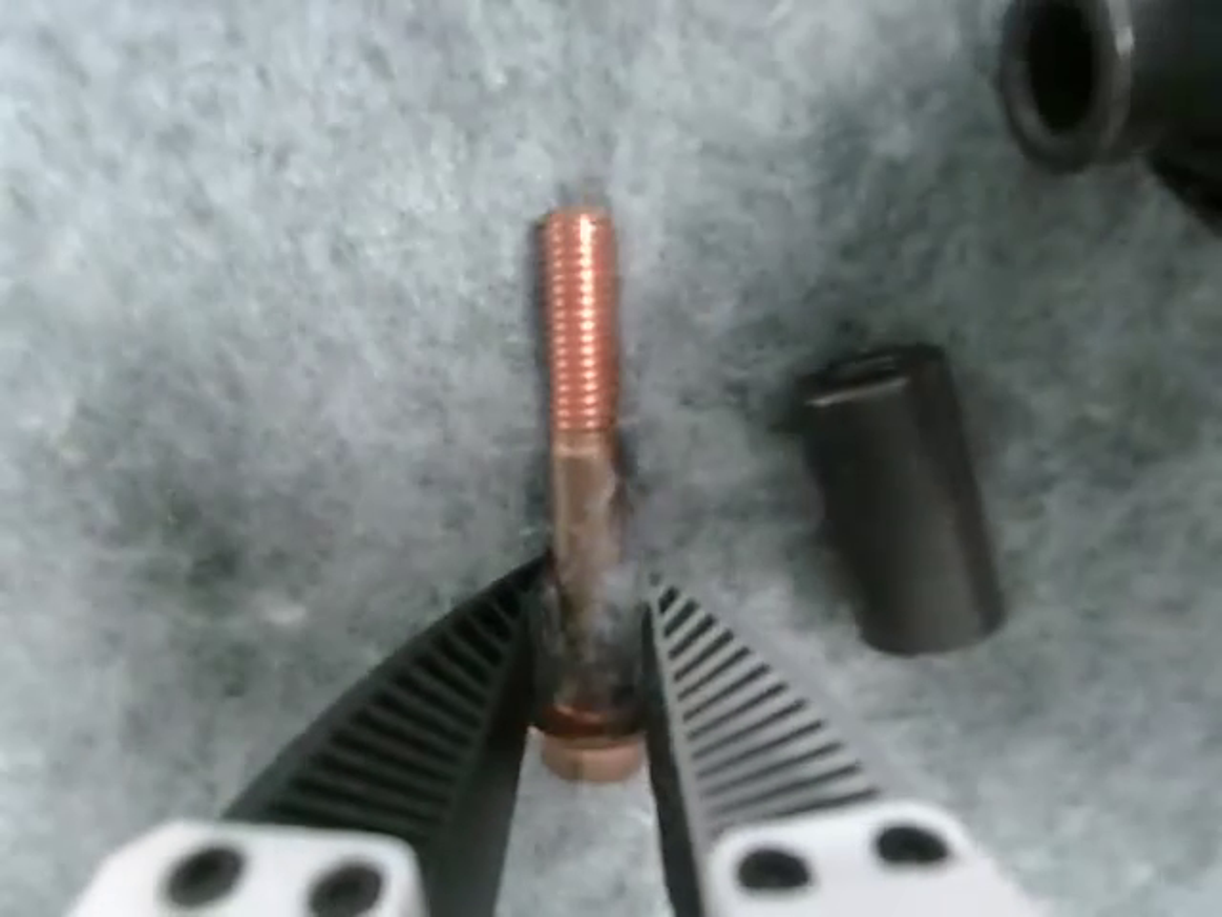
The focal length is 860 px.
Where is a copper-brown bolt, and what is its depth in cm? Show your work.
Position in the image: (587, 725)
Endpoints: (565, 209), (592, 777)
Size in the image = √((592 - 565)² + (777 - 209)²) = 569 px
Actual size ≈ 7.8 cm
Depth = focal length × actual size / size in the image = 860 × 7.8 / 569 = 11.8 cm
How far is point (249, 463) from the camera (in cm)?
13.4
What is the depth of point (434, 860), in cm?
7.8
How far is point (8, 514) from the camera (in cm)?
14.3
